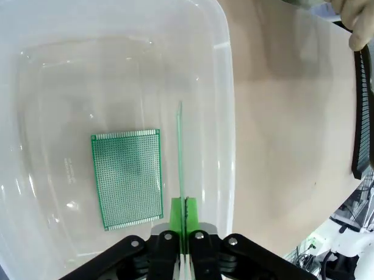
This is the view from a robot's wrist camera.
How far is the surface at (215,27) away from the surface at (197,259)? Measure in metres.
approx. 0.164 metres
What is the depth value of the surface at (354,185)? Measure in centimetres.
approx. 69.1 centimetres
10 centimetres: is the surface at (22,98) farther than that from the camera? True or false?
true
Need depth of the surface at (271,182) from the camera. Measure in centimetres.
approx. 38.4 centimetres
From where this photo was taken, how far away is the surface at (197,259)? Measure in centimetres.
approx. 8.6 centimetres
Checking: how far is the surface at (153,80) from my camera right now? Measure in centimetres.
approx. 24.6 centimetres
